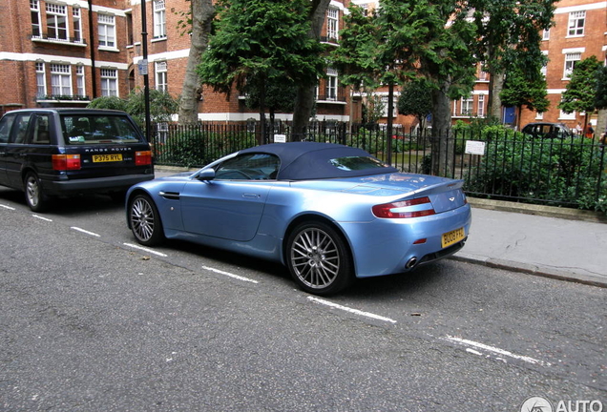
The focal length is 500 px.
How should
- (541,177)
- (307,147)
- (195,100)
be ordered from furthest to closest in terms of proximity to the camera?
(195,100)
(541,177)
(307,147)

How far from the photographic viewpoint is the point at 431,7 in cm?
944

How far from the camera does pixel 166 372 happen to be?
11.4 feet

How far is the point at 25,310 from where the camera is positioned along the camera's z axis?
15.1ft

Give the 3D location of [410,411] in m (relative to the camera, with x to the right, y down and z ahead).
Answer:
(0.64, 1.23, 3.01)

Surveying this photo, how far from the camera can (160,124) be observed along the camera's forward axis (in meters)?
17.0

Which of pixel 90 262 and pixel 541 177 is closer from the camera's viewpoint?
pixel 90 262

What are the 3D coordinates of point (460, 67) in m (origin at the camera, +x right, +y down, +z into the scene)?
(3.10, -2.74, 9.91)

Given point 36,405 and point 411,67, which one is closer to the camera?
point 36,405

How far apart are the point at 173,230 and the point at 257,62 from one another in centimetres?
585

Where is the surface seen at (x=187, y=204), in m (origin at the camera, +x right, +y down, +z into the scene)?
(-1.43, -0.02, 6.20)

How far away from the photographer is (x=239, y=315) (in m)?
4.52

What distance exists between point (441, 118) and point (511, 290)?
332 inches

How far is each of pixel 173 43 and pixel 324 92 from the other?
31.8ft

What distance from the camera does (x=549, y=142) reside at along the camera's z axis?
8945 mm

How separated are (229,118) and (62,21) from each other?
15.8 metres

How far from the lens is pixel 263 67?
11.0 m

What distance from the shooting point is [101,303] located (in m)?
4.80

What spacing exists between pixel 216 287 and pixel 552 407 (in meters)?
3.32

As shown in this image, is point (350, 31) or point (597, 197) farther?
point (350, 31)

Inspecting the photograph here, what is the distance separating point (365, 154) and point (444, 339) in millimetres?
2756

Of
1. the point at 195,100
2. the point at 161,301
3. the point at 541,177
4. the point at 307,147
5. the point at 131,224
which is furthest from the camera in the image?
the point at 195,100

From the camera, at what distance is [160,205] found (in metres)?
6.56
